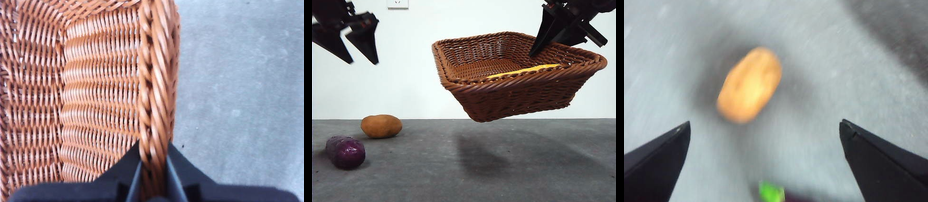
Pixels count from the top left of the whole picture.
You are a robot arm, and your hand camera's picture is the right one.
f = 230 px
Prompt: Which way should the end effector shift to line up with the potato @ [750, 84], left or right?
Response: left

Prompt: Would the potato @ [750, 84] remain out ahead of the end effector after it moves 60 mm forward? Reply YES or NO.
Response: YES

